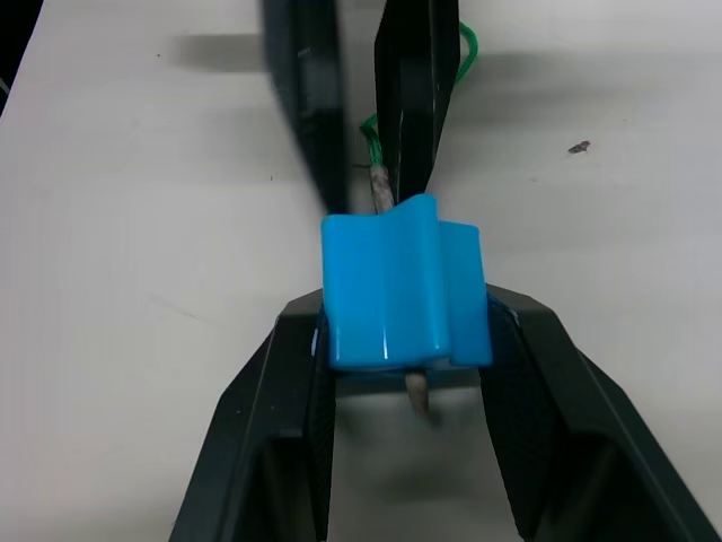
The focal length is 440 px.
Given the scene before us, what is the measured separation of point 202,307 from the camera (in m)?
0.106

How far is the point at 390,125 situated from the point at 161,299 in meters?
0.069

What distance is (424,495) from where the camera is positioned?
8.4 centimetres

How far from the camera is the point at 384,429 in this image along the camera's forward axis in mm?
91

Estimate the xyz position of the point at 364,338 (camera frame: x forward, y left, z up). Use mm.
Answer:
(76, -1, -12)

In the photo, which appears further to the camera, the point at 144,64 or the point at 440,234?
the point at 144,64

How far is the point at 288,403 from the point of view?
0.202ft

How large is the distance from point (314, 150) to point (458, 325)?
1.79 inches

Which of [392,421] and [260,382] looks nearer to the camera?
[260,382]

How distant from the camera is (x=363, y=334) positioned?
0.250ft

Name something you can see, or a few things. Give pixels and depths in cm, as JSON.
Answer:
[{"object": "blue block", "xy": [404, 296], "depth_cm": 7.6}]

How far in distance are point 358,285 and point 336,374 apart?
18 mm

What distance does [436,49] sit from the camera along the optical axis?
3.69 inches

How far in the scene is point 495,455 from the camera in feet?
0.284

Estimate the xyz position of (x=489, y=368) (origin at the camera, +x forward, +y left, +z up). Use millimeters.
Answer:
(81, -23, -18)

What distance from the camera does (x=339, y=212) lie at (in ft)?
0.311

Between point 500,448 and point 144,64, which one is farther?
point 144,64

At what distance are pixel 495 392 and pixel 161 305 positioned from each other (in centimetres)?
7.8
